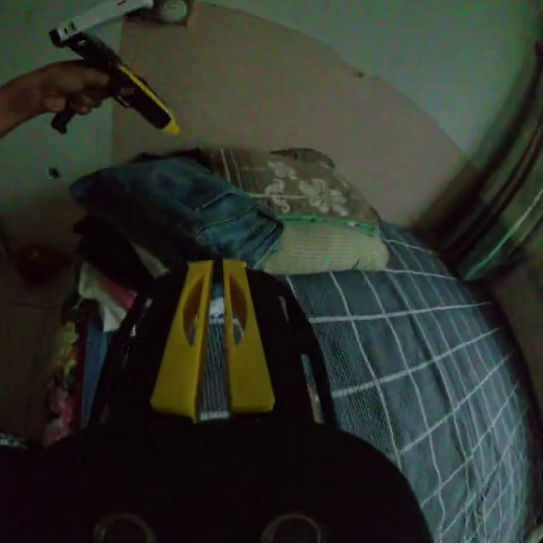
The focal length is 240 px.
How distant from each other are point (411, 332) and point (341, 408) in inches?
20.78

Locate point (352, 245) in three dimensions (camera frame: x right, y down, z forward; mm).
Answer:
(291, -90, 838)

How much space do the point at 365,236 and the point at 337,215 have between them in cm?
16.3

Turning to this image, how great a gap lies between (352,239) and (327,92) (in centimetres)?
64.6

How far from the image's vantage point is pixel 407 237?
1.561 metres

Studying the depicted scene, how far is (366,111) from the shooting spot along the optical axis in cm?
96.2

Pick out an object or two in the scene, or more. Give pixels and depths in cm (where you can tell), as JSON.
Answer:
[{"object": "floral pillow", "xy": [291, 180], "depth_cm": 82.4}, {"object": "blue jeans", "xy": [188, 209]}]

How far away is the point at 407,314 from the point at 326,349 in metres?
0.537

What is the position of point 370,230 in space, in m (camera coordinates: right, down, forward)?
(0.402, -0.162, 0.929)

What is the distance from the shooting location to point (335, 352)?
683 mm

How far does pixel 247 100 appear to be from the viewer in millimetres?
807

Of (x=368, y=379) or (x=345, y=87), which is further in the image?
(x=345, y=87)

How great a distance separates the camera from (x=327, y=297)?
0.818 m

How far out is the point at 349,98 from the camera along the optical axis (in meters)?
0.900

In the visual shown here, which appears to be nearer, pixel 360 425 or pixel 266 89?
pixel 360 425

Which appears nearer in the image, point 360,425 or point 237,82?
point 360,425

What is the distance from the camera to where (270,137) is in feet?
3.142

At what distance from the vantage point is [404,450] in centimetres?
55.3
